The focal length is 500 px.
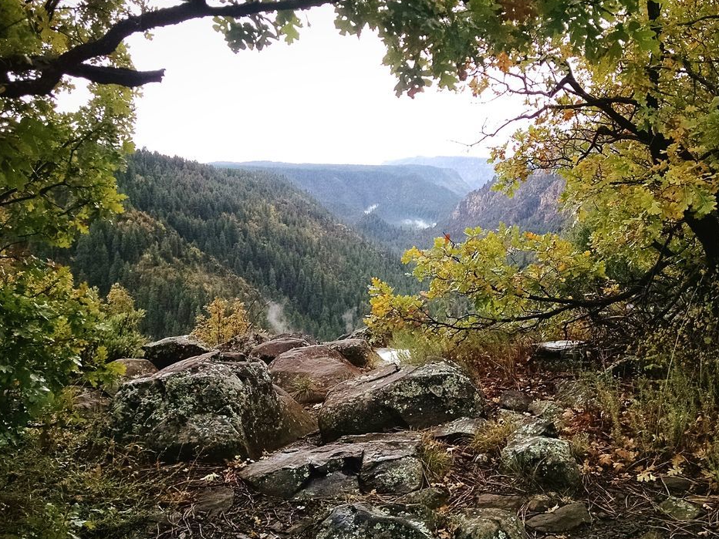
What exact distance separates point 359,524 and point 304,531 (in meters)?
0.64

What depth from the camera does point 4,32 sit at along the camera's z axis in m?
2.42

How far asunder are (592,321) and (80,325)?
5.72 meters

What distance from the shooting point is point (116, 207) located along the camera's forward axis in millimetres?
4711

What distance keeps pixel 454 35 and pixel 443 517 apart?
10.9ft

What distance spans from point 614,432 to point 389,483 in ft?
7.09

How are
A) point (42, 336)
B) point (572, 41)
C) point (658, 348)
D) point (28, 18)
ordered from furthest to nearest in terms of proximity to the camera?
point (658, 348)
point (42, 336)
point (28, 18)
point (572, 41)

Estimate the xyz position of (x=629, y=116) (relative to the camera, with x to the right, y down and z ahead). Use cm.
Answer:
(329, -185, 577)

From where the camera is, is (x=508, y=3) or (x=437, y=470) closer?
(x=508, y=3)

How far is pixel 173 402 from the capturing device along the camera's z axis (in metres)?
5.65

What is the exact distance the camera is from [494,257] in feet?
18.7

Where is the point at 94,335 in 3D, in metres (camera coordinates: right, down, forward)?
(-2.03, 0.51, 4.16)

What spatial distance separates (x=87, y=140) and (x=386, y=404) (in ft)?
12.8

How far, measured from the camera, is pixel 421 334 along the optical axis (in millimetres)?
7286

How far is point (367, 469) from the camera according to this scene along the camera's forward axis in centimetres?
456

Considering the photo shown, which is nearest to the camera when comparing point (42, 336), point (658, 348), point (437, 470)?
point (42, 336)

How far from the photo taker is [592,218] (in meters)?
6.39

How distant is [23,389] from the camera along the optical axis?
3.48m

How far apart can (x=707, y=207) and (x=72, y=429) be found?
6243 mm

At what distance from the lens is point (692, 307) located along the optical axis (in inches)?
212

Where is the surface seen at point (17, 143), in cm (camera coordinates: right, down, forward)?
(-147, -55, 236)
